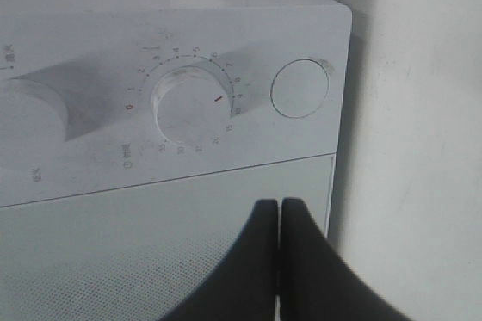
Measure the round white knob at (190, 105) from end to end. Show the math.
Physical size ≈ 3.8 cm
Opposite edges: (175, 71), (207, 141)
Apparent size = √((207 − 175)² + (141 − 71)²) = 77 px
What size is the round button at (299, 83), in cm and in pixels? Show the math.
Physical size ≈ 3.4 cm
Opposite edges: (299, 60), (299, 117)
Apparent size = 117 − 60 = 57 px
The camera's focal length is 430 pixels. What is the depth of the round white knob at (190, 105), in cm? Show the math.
Distance from the camera = focal length × physical size / apparent size = 430 × 3.8 / 77 = 21.2 cm
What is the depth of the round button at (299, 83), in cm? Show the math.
Distance from the camera = focal length × physical size / apparent size = 430 × 3.4 / 57 = 25.6 cm
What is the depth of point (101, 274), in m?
0.248
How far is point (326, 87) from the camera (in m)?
0.250
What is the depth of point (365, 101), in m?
0.266
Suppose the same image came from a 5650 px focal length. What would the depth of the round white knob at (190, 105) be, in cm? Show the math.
Distance from the camera = focal length × physical size / apparent size = 5650 × 3.8 / 77 = 278.8 cm
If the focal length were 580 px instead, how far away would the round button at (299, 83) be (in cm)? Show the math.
Distance from the camera = focal length × physical size / apparent size = 580 × 3.4 / 57 = 34.6 cm
